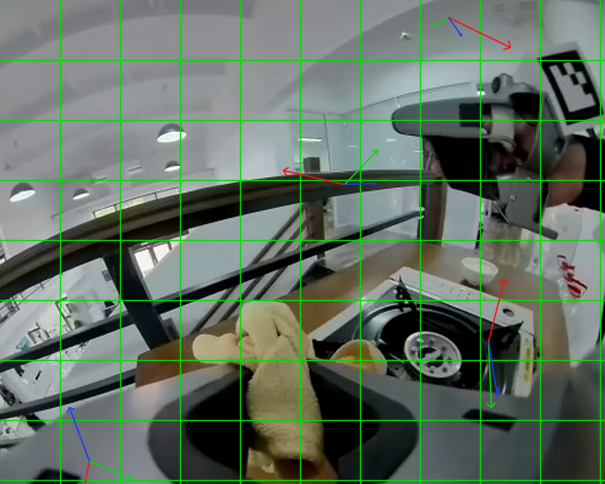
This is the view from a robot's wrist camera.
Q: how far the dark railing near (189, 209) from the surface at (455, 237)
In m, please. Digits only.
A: 3.47
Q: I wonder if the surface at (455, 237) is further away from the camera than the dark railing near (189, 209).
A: yes
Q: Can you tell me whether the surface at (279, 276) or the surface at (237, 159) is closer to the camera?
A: surface at (279, 276)
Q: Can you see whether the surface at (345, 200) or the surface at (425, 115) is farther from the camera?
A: surface at (345, 200)
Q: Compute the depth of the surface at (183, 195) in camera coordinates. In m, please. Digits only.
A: 0.36
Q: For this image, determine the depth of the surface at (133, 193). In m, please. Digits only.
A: 4.29
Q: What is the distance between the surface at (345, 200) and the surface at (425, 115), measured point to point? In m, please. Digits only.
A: 4.13
